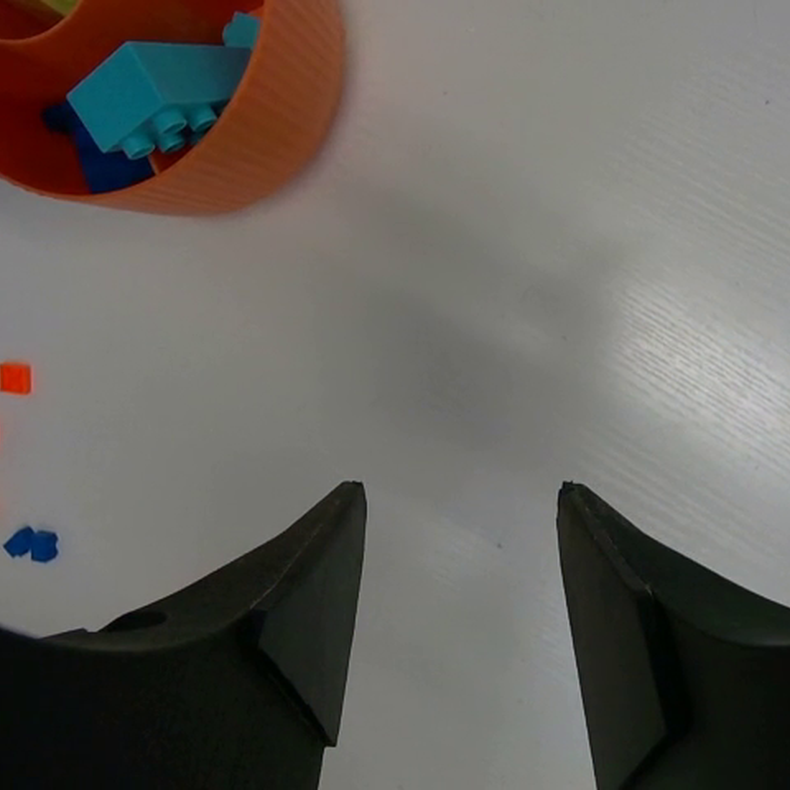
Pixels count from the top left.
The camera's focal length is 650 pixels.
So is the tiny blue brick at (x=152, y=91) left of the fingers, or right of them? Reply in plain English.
Horizontally, the tiny blue brick at (x=152, y=91) is offset from the gripper to the left.
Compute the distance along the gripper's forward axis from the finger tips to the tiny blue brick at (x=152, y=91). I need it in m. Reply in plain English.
Projected onto the approach axis, the distance from the fingertips to the tiny blue brick at (x=152, y=91) comes to 0.116 meters.
